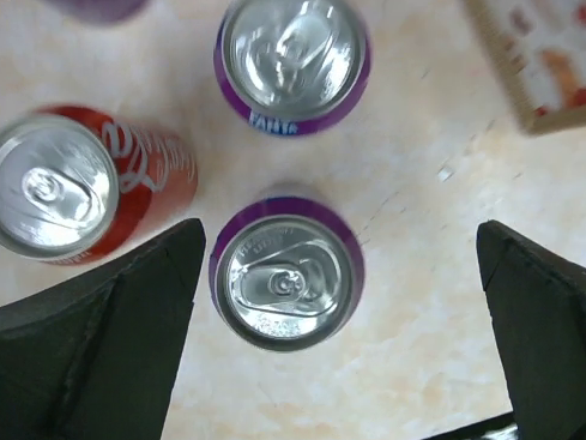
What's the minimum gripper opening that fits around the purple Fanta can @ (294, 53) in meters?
0.060m

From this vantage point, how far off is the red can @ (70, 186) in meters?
0.171m

